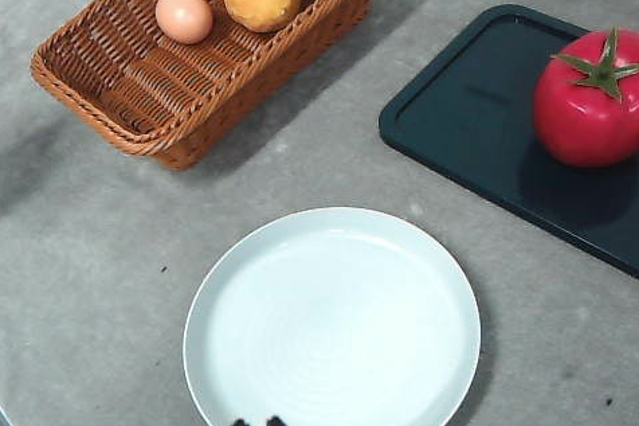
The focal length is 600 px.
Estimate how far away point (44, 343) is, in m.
0.448
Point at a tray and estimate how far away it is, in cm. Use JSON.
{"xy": [461, 118], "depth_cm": 44.9}
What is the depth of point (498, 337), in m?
0.366
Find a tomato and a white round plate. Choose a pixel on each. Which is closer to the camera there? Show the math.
Tomato: pixel (603, 92), depth ≈ 35.4 cm
White round plate: pixel (334, 324), depth ≈ 39.2 cm
Comparison: 35.4 < 39.2
Answer: tomato
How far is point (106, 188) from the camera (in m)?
0.512
